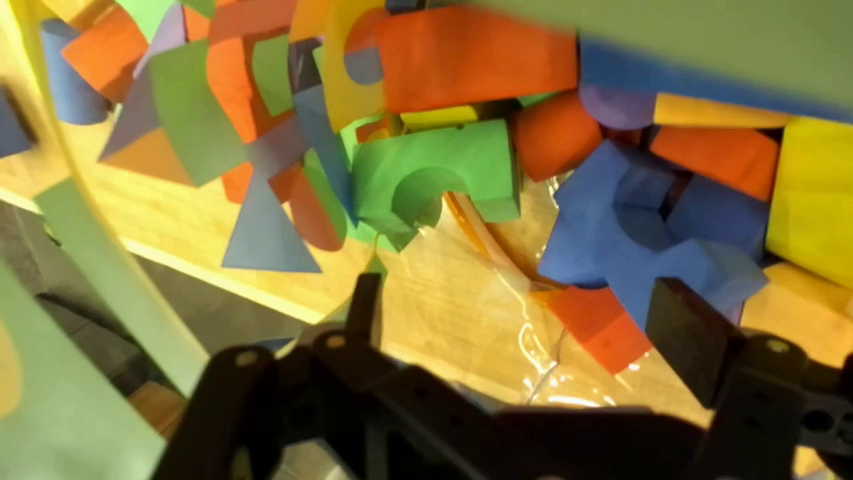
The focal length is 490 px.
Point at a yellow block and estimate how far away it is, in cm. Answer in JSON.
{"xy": [814, 193], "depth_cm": 16.2}
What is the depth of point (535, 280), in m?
0.313
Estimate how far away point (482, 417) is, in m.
0.084
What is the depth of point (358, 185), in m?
0.234
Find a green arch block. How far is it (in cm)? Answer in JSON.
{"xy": [482, 157], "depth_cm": 21.7}
